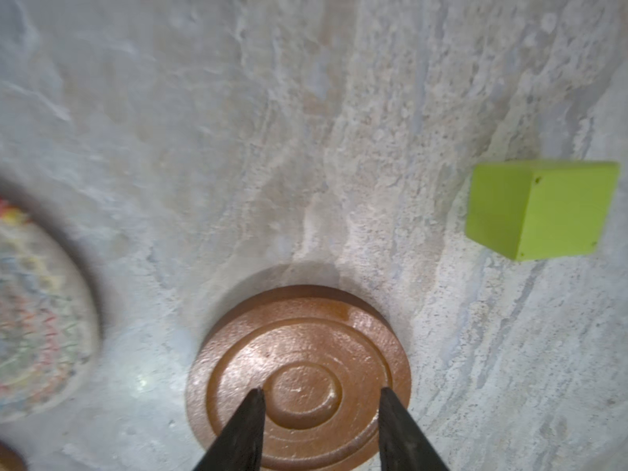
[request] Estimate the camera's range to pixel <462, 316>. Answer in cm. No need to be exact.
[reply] 13 cm
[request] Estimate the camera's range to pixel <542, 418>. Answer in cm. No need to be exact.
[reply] 16 cm
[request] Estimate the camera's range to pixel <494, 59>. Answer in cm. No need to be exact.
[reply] 10 cm
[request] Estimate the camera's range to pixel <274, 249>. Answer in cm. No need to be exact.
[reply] 12 cm
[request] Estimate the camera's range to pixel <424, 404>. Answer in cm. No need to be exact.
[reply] 15 cm
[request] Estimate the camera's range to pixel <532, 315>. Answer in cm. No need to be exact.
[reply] 14 cm
